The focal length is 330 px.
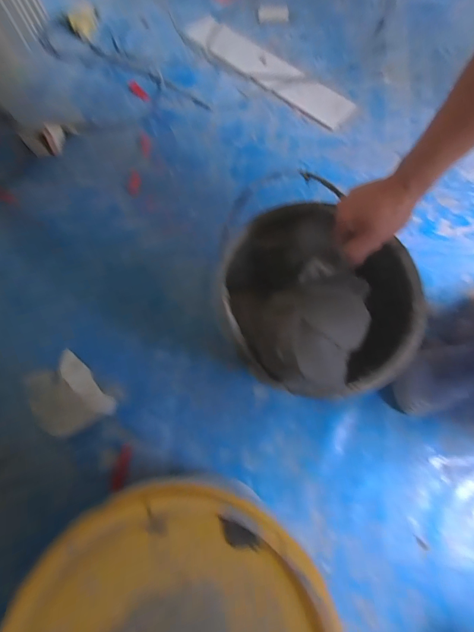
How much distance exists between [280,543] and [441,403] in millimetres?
471

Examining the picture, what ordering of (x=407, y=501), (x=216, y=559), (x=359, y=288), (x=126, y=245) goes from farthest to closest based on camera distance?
(x=126, y=245) → (x=407, y=501) → (x=359, y=288) → (x=216, y=559)

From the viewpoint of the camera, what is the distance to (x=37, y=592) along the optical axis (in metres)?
0.312

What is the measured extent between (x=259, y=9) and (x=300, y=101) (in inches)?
15.63

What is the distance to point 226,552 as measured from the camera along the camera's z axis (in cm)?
32.2

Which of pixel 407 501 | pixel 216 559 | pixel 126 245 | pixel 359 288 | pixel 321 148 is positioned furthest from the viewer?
pixel 321 148

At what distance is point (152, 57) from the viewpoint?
99.2cm

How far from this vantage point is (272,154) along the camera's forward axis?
2.926 feet

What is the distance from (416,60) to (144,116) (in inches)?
32.75

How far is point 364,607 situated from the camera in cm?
57.1

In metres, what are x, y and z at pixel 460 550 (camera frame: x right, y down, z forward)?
(0.402, 0.423, 0.599)

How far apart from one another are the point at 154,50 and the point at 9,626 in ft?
4.256

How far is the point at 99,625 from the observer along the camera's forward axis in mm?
307

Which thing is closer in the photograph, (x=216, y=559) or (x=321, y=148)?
(x=216, y=559)

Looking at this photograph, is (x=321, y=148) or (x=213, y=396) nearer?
(x=213, y=396)

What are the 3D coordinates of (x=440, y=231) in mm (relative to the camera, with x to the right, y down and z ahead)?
(496, -206, 811)

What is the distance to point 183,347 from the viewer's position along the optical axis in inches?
28.95

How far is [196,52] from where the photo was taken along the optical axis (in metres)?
1.002

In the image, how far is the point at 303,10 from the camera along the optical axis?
1.051m

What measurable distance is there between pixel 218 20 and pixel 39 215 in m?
0.828

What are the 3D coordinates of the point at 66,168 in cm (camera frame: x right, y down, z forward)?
(-44.1, -38.0, 85.8)

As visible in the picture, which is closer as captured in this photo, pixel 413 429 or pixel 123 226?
pixel 413 429

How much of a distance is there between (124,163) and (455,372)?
915 millimetres
